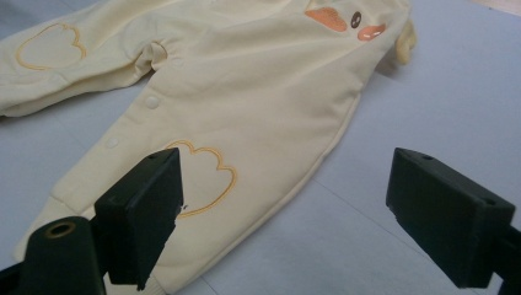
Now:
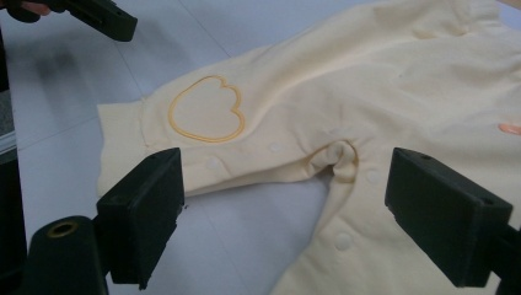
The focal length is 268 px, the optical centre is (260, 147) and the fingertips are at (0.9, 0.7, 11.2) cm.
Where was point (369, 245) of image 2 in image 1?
[173, 101]
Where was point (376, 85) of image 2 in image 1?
[191, 9]
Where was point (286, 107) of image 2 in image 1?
[119, 34]
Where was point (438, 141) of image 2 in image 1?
[223, 31]
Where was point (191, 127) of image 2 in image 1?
[38, 62]
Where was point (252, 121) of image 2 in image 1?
[92, 49]
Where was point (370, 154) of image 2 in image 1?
[177, 49]
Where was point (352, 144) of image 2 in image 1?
[160, 43]
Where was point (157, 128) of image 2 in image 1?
[4, 66]
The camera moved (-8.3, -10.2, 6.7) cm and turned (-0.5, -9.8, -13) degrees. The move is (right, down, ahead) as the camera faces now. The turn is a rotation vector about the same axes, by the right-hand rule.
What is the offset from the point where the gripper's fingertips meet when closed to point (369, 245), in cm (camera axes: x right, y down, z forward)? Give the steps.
In image 1: (173, 101)
Lens distortion: small
Without the rotation = (173, 101) rotated by (0.5, 9.8, 13) degrees = (233, 88)
Shift in y = 88 − 245 = -157 px
Pixels from centre = 88 − 147 = -59 px
Depth = (focal length × move down − pixels from centre × move ahead) ÷ shift = (268 × (-10.2) − (-59) × 6.7) ÷ (-157) = (-2733.6 − (-395.3)) ÷ (-157) = -2338.3 ÷ (-157) = 14.9 cm
Right of the camera = (x − centre x) × depth ÷ focal length = (369 − 260) × 14.9 ÷ 268 = 6.1 cm
Down from the camera = (y − centre y) × depth ÷ focal length = (245 − 147) × 14.9 ÷ 268 = 5.4 cm
Offset = (right, down, depth) − fingertips = (6.1, 5.4, 14.9) − (0.9, 0.7, 11.2) = (5.2, 4.7, 3.7) cm
Between the fingers? no
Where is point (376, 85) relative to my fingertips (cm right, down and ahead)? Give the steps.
In image 1: (191, 9)
Lens distortion: small
Without the rotation = (191, 9) rotated by (0.5, 9.8, 13) degrees = (270, 2)
Shift in x = 270 − 376 = -106 px
Pixels from centre = 270 − 260 = 10 px
Depth = (focal length × move right − pixels from centre × move ahead) ÷ shift = (268 × (-8.3) − 10 × 6.7) ÷ (-106) = (-2224.4 − 67) ÷ (-106) = -2291.4 ÷ (-106) = 21.6 cm
Right of the camera ≈ 9.5 cm
Down from the camera ≈ -5.0 cm
Offset = (right, down, depth) − fingertips = (9.5, -5.0, 21.6) − (0.9, 0.7, 11.2) = (8.6, -5.7, 10.4) cm
Between the fingers? no
